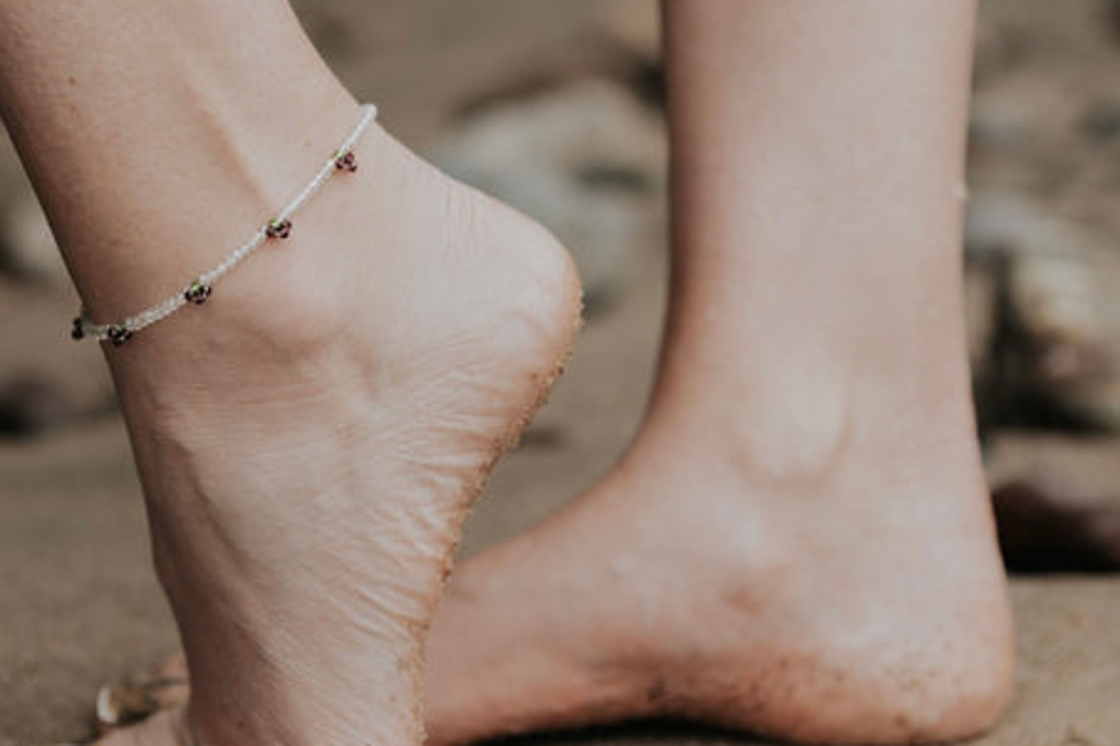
Operator: The anklet at <236, 256>: how long? I need it in m.
Robot: about 0.089 m
